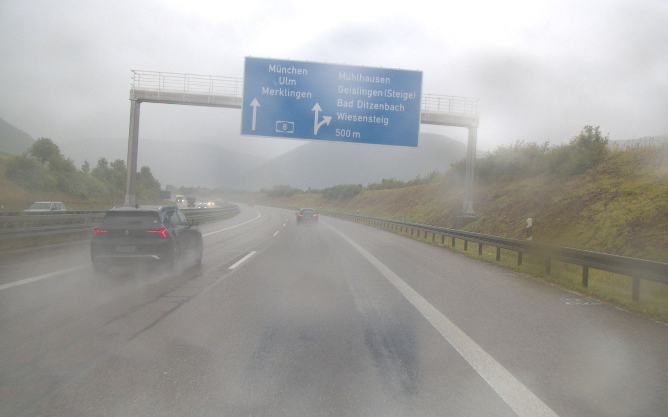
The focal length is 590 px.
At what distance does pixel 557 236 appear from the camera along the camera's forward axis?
23664 mm

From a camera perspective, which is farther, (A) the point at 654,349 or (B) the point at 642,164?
(B) the point at 642,164

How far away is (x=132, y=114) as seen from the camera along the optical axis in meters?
35.5

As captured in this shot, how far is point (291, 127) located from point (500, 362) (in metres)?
31.0

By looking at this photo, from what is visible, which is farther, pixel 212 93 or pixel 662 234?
pixel 212 93

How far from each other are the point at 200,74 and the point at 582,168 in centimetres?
2249

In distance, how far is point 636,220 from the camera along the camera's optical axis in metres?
19.6

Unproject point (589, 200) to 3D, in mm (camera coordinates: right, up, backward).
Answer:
(11384, 364, -25986)

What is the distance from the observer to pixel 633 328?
756 centimetres

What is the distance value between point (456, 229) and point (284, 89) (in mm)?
13337

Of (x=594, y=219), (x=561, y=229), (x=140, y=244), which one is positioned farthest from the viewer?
(x=561, y=229)

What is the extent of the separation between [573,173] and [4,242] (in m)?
28.1

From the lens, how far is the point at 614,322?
7.86 meters

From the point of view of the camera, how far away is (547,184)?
1352 inches

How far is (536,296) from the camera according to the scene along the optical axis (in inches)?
404

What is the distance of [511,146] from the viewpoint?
43624 millimetres

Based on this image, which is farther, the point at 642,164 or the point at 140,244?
the point at 642,164

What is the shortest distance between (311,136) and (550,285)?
25615 millimetres

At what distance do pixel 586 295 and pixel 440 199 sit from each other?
1025 inches

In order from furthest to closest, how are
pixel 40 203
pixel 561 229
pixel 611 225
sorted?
pixel 40 203, pixel 561 229, pixel 611 225

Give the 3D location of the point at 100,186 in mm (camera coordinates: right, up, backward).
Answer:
(-4557, 406, -11520)

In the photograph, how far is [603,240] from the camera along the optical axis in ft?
64.5

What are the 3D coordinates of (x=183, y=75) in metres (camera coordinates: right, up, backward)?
(-8.87, 7.52, -34.82)
